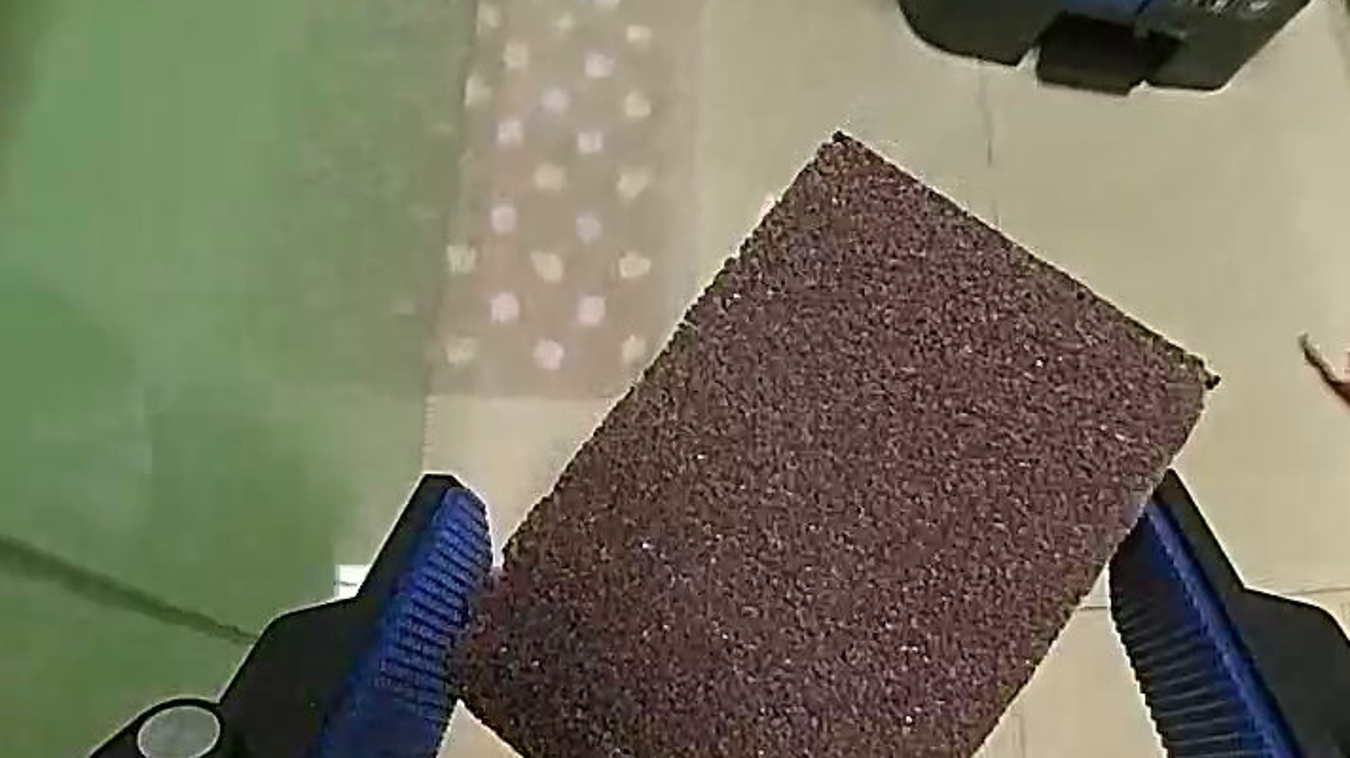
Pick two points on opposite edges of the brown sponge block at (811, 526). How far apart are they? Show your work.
True size ~ 4.7 cm
Edges: (628, 394), (1024, 681)
Apparent size = sqrt((1024 - 628)**2 + (681 - 394)**2) = 489 px
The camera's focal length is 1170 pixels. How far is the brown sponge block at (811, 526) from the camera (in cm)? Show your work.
Distance = focal length * true size / apparent size = 1170 * 4.7 / 489 = 11.2 cm
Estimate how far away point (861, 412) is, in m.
0.11
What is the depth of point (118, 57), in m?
0.20
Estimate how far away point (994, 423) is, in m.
0.11
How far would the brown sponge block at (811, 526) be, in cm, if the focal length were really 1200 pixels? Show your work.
Distance = focal length * true size / apparent size = 1200 * 4.7 / 489 = 11.5 cm
